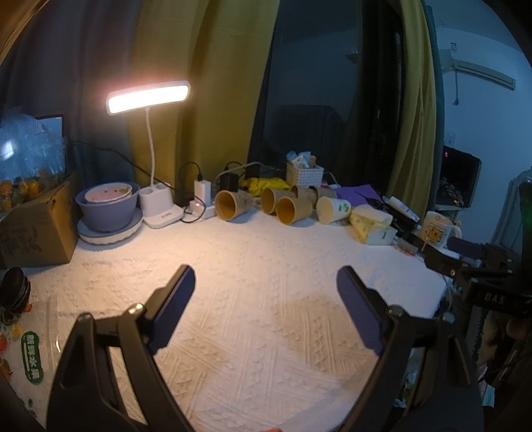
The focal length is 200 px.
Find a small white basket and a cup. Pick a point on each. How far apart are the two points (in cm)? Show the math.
Small white basket: at (305, 177), depth ≈ 61.7 cm
Cup: at (329, 209), depth ≈ 50.6 cm
Difference across the image ≈ 10.9 cm
Depth difference = 61.7 - 50.6 = 11.1 cm
Total distance = sqrt(difference across the image^2 + depth difference^2) = sqrt(10.9^2 + 11.1^2) = 15.6 cm
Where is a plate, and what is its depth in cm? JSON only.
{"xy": [108, 192], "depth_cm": 38.8}
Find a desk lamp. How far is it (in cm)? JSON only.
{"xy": [159, 210], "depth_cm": 46.0}
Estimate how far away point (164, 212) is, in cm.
47.1
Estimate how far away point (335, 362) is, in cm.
18.9
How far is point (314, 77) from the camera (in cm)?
71.6
